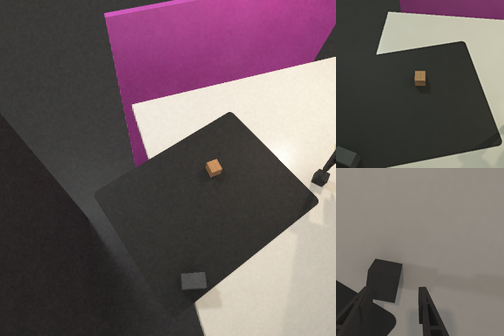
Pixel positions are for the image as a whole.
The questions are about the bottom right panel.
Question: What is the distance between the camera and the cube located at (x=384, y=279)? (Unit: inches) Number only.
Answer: 6.2

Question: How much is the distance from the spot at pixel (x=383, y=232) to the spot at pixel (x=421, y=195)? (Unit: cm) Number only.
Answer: 5.2

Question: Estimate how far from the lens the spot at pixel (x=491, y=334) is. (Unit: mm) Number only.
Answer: 216

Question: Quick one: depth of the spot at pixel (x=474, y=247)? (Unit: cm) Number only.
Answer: 18.0

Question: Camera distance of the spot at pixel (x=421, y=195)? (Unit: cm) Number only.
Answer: 16.3

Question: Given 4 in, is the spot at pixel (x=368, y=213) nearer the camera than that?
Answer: No

